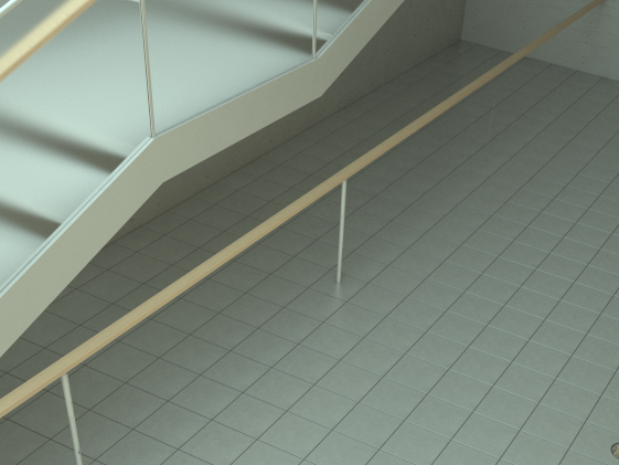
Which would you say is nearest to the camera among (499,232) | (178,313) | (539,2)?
(178,313)

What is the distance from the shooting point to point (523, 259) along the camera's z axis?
7.50 meters

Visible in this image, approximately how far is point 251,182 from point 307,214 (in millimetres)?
715

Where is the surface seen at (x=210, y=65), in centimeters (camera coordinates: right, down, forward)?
(-50, -82, 525)

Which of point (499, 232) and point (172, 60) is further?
point (499, 232)

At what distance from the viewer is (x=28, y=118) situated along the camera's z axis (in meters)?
4.26

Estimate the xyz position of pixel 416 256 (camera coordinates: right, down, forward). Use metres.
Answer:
(0.84, 0.19, 7.44)

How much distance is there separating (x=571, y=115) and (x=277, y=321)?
510 centimetres

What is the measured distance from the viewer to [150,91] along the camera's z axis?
4.89 meters

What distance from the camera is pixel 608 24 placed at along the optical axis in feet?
36.6

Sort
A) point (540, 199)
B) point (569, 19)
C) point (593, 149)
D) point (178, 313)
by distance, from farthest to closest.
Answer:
1. point (569, 19)
2. point (593, 149)
3. point (540, 199)
4. point (178, 313)

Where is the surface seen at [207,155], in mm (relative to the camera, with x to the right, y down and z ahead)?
(-539, -391, 5400)

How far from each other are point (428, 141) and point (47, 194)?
18.1ft

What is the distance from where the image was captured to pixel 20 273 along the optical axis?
441 cm

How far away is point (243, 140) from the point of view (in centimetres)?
861

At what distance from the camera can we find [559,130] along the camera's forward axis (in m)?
9.86

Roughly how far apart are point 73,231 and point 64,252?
0.35ft

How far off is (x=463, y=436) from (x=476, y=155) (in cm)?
421

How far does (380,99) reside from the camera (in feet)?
33.8

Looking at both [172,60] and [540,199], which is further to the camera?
[540,199]

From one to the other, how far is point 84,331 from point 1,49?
8.76ft

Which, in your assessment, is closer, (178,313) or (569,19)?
(178,313)

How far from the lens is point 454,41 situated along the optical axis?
39.5 feet
